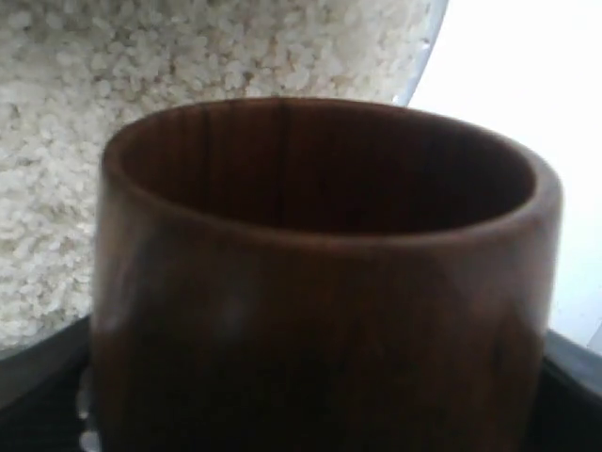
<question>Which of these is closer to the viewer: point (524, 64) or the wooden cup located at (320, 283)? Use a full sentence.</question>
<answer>The nearer to the camera, of point (524, 64) and the wooden cup located at (320, 283), is the wooden cup located at (320, 283).</answer>
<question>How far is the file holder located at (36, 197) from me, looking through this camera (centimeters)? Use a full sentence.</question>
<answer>I can't see the file holder here.</answer>
